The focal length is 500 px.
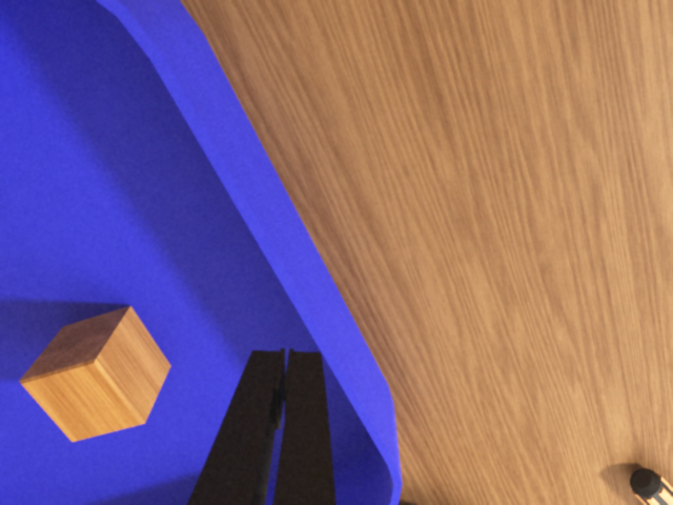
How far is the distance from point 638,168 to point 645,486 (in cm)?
17.3

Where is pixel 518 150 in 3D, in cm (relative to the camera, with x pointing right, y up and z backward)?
(6.8, 3.8, -18.7)

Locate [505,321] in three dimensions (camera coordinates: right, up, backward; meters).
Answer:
(0.075, -0.031, -0.225)

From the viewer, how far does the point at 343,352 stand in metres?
0.19

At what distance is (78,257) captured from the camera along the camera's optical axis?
210 millimetres

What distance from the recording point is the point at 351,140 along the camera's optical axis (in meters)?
0.19

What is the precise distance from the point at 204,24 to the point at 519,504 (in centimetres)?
29.1

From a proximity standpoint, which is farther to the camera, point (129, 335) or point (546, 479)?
point (546, 479)

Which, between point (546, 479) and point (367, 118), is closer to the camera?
point (367, 118)

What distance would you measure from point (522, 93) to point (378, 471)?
0.18 m

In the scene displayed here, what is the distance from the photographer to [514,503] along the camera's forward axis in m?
0.29

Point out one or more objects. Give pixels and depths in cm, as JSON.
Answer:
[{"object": "block", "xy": [98, 375], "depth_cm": 19.2}, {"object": "tray", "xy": [157, 251], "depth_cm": 20.8}]

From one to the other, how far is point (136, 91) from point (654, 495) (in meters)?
0.30

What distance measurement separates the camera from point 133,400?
20.3 cm

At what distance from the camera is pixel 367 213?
201 mm

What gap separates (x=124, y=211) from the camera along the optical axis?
0.20m

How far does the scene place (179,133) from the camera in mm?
184

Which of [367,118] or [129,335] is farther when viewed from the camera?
[129,335]
